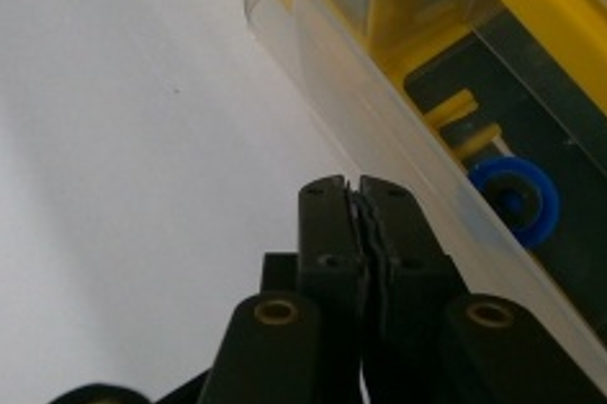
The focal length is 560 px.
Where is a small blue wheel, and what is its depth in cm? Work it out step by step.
Pixel: (510, 181)
Endpoints: (494, 161), (552, 233)
Size in pixels = √((552 - 494)² + (233 - 161)²) = 92 px
True size ≈ 2.8 cm
Depth = focal length · true size / size in pixels = 560 · 2.8 / 92 = 17.0 cm
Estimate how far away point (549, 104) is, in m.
0.192
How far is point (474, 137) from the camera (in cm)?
19.3
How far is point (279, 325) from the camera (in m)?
0.069
